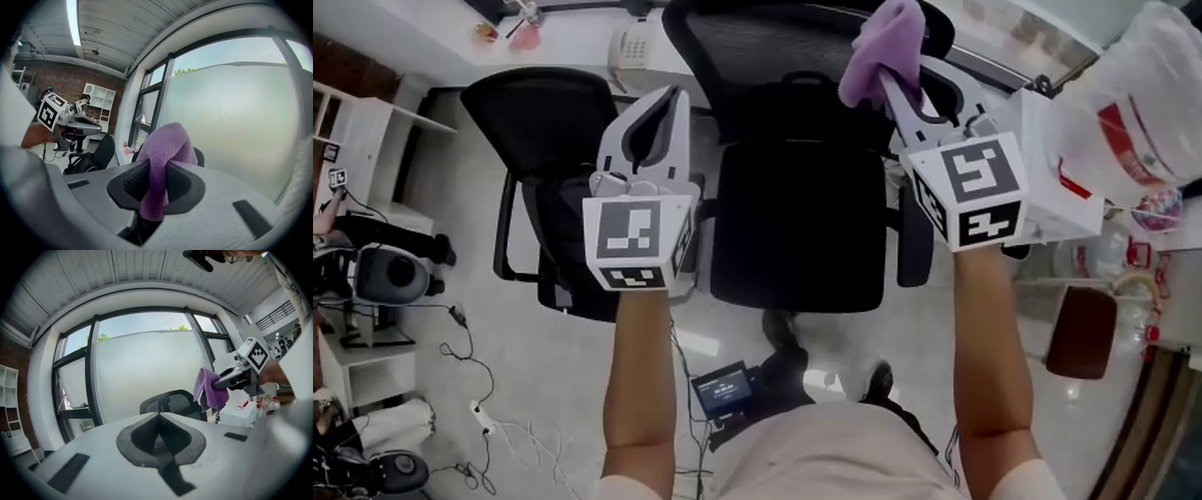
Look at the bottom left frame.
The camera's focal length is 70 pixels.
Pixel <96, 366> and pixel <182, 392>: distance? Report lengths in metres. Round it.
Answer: roughly 1.05 metres
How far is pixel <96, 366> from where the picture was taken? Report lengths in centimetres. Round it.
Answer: Pixel <96, 366> sits about 82 centimetres away.
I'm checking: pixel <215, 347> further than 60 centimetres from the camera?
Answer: Yes.
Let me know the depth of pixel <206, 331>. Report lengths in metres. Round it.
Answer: It's 1.21 metres away.
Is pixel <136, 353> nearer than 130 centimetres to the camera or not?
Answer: Yes.
